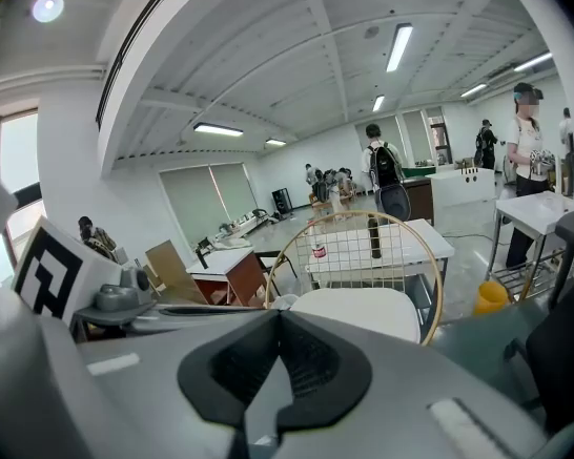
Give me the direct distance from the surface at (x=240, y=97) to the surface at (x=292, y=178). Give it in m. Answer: 3.57
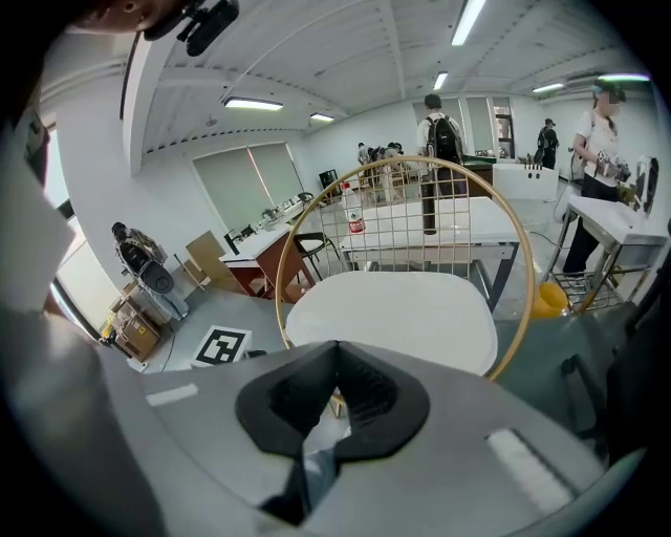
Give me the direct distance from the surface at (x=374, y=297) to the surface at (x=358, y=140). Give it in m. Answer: 5.85
